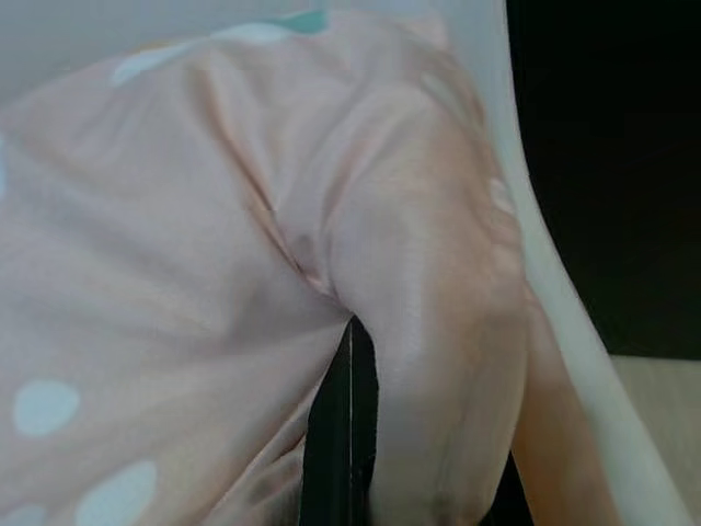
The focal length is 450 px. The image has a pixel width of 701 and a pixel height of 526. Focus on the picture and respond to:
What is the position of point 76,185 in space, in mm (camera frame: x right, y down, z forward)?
(-72, -19, 115)

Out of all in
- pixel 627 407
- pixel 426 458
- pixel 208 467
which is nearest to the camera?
pixel 426 458

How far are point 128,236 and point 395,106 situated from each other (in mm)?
69

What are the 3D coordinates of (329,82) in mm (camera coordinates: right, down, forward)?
(-6, -45, 114)

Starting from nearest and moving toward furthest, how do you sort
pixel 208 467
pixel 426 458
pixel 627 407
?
pixel 426 458 → pixel 208 467 → pixel 627 407

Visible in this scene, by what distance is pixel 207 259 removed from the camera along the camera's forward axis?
0.102 meters

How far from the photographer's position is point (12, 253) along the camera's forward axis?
0.359ft

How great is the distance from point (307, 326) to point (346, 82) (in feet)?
0.200

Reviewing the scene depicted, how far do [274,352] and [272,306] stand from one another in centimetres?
1.1

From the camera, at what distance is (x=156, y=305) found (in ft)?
0.344

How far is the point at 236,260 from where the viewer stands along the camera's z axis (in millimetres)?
100

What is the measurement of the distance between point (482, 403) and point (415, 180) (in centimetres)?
3.9

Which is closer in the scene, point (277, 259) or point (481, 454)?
point (481, 454)

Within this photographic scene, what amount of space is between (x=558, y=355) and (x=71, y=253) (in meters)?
0.121

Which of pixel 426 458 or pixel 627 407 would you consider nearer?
pixel 426 458

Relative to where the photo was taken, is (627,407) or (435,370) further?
(627,407)

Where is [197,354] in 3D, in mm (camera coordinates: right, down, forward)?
(-36, 23, 104)

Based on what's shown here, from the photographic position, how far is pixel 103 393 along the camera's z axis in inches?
4.07

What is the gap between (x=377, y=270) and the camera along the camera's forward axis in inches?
2.85

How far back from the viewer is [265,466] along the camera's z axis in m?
0.095

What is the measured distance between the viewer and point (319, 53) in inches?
4.99

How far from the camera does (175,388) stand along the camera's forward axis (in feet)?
0.336

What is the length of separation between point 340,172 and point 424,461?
0.055m
